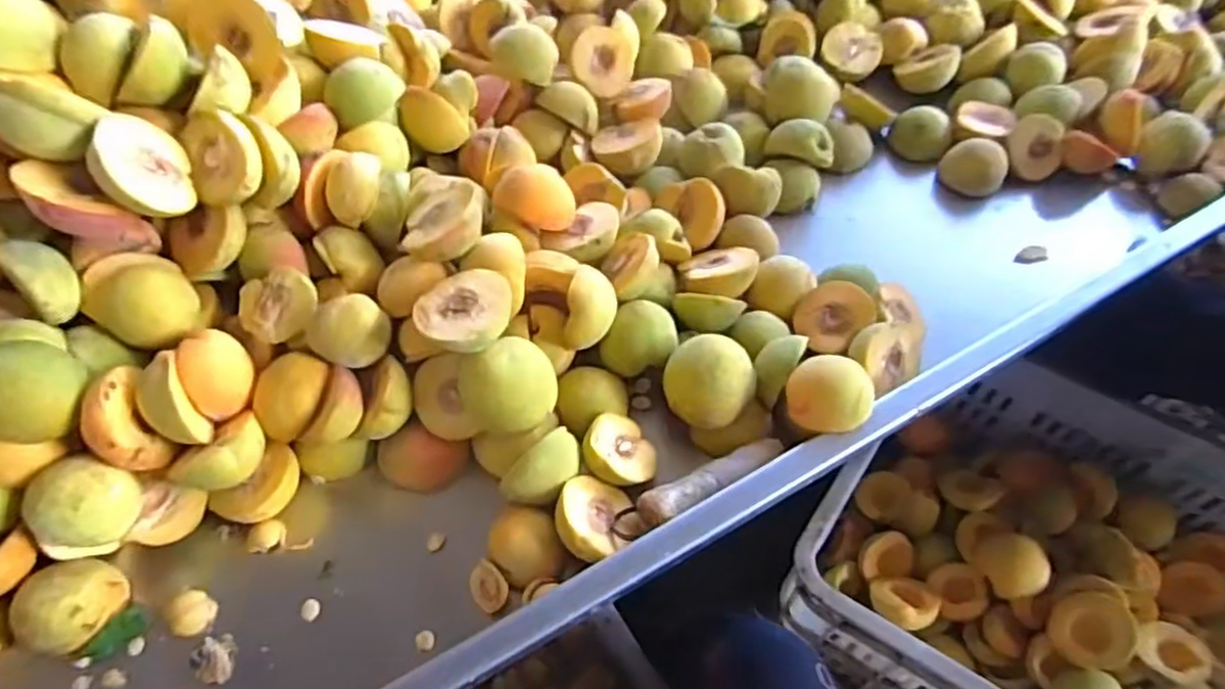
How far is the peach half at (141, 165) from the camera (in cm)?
45.7
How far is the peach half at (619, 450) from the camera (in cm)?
51.2
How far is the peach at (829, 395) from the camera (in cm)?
50.0
